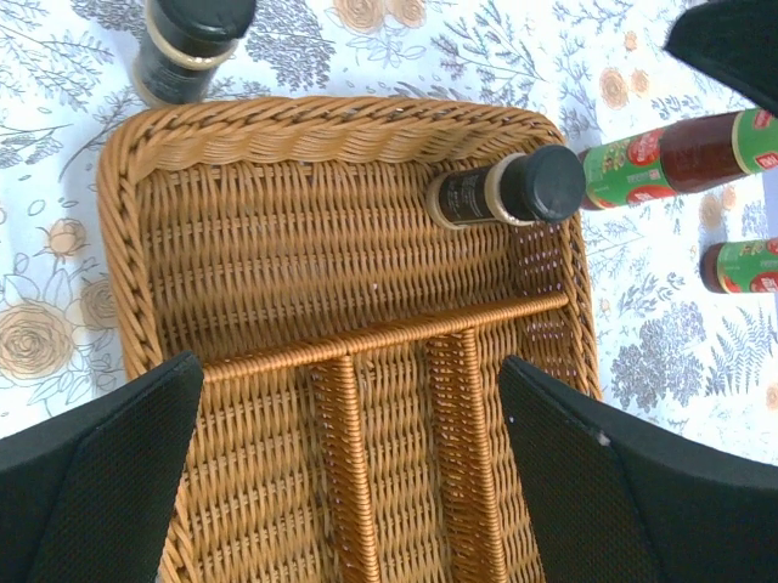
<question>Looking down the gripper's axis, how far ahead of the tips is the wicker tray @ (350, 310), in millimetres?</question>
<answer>128 mm.</answer>
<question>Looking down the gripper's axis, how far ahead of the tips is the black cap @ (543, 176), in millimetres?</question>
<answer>138 mm.</answer>
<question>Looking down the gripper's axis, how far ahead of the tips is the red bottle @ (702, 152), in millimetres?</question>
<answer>215 mm.</answer>
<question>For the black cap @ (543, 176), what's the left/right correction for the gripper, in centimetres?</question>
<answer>9.7 cm right.</answer>
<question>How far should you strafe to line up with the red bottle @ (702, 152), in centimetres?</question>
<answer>23.1 cm right.</answer>
